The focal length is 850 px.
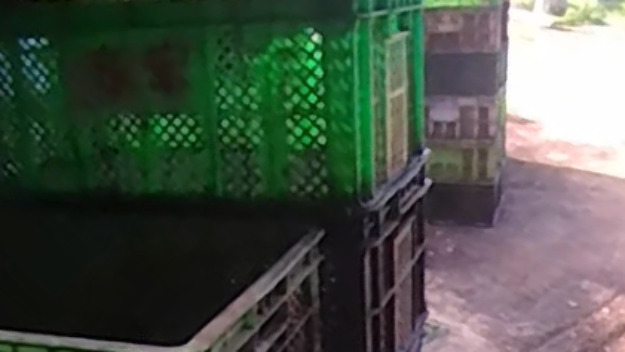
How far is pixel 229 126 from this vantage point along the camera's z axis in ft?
3.817

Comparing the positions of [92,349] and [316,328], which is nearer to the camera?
[92,349]

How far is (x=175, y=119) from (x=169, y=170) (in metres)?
0.072

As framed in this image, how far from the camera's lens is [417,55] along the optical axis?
1.385 m

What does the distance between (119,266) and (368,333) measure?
369 mm

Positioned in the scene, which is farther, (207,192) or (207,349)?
(207,192)

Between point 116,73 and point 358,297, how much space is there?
1.526ft

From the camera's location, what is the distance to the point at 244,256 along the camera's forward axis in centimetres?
127.3

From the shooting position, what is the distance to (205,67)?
1.150 metres

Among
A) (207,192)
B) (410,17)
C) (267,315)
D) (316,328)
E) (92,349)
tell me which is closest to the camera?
(92,349)

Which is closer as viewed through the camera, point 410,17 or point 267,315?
point 267,315

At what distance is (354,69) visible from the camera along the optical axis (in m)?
1.080

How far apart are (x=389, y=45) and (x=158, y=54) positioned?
32.8 centimetres

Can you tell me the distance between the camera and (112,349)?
74.7 centimetres

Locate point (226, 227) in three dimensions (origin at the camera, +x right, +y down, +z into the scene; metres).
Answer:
(-0.127, 0.076, 1.252)

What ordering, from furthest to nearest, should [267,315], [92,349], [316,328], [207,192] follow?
[207,192]
[316,328]
[267,315]
[92,349]

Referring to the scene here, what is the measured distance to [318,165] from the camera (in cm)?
112.0

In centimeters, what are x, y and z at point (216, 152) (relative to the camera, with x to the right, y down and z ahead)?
(-13.4, -3.3, 118.6)

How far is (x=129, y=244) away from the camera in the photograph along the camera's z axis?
3.987 ft

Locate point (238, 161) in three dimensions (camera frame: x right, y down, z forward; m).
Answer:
(-0.101, -0.020, 1.156)

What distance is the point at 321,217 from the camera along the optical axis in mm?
1121

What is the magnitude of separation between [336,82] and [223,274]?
365 millimetres

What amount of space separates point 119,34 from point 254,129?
8.64 inches
